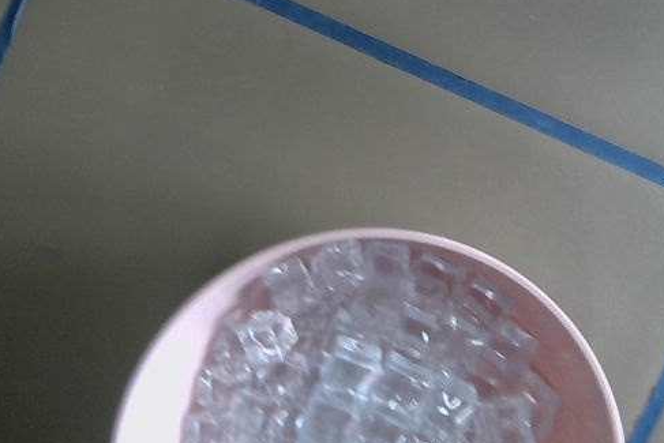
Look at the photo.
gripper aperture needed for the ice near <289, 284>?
About 2.1 cm across.
